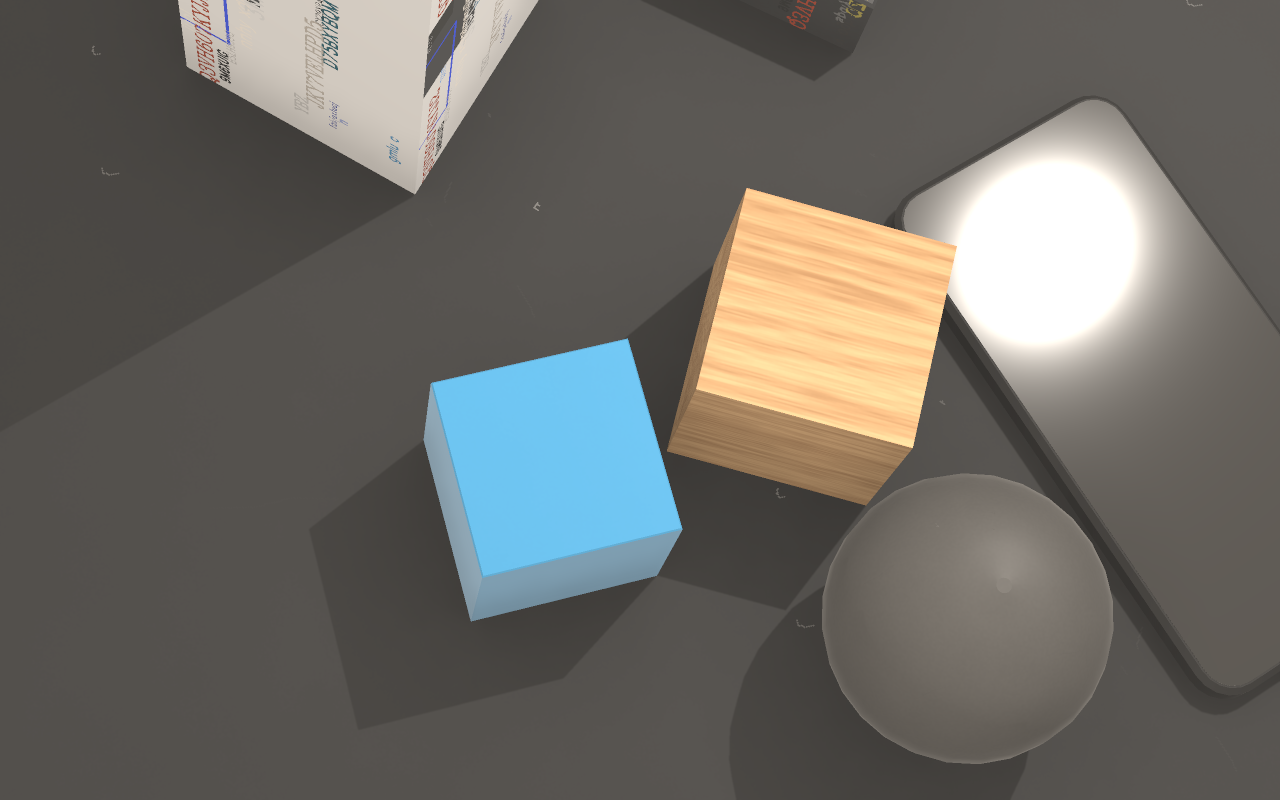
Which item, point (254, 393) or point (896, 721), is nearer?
point (896, 721)

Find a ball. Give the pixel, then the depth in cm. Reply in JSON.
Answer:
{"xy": [967, 618], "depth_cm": 53.2}

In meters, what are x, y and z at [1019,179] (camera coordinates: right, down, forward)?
(0.097, -0.057, 0.628)

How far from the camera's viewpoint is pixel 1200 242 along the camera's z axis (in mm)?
629

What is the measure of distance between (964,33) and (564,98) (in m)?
0.109

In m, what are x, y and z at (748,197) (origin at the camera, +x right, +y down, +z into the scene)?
(0.025, -0.047, 0.570)

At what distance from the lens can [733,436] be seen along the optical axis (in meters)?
0.580

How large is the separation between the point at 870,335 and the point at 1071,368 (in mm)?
75

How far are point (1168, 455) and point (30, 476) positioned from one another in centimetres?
27.8

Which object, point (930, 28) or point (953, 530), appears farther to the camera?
point (930, 28)

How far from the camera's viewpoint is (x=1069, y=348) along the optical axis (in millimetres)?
615

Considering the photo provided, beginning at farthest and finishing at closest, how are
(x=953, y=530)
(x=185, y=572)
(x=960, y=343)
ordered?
(x=960, y=343), (x=185, y=572), (x=953, y=530)

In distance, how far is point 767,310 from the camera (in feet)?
1.845

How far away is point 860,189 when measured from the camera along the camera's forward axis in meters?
0.630

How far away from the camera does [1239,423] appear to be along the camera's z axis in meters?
0.615

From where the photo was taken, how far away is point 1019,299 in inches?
24.32

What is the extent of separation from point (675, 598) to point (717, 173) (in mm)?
112

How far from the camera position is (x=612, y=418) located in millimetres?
555
